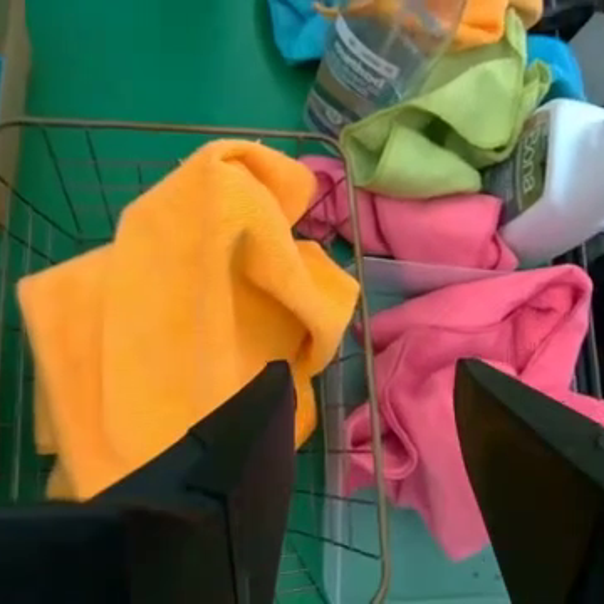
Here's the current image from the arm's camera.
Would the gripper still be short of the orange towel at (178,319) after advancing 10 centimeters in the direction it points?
Yes.
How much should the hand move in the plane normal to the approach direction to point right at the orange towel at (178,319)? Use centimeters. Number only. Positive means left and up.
[+9.0, -6.4]
